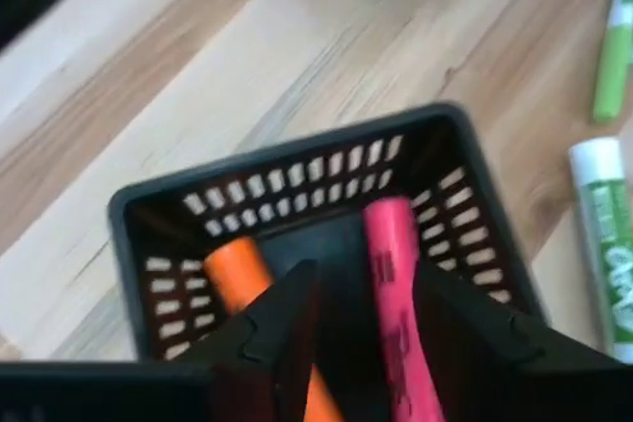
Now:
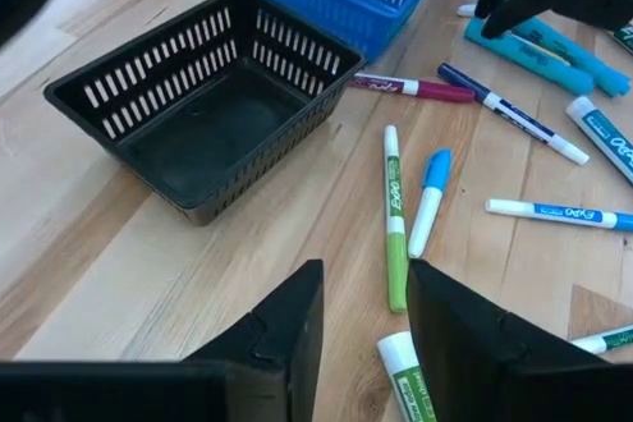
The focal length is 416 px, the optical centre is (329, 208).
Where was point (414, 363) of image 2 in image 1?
[617, 175]
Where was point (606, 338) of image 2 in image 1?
out of view
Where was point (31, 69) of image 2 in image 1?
out of view
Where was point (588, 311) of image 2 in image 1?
out of view
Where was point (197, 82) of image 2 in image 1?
out of view
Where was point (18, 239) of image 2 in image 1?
out of view
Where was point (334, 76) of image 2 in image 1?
out of view
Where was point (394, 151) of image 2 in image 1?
out of view
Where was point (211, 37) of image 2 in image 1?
out of view
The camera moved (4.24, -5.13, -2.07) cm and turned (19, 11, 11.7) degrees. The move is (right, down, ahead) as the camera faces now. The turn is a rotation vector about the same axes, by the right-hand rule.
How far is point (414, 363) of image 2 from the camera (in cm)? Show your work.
Match in image 1: (617, 175)
Lens distortion: small
Corrected for the turn = (617, 175) rotated by (-19, -11, -11.7) degrees = (515, 265)
Disparity in x = 515 - 414 = 101 px
Pixels from centre = 515 - 329 = 186 px
Depth = (focal length * move right - pixels from centre * move ahead) / disparity = (416 * 4.24 - 186 * (-2.07)) / 101 = (1763.84 - (-385.02)) / 101 = 2148.86 / 101 = 21.3 cm
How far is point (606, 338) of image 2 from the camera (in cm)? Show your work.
Match in image 1: out of view, so can't triangulate
Depth ≈ 23.5 cm
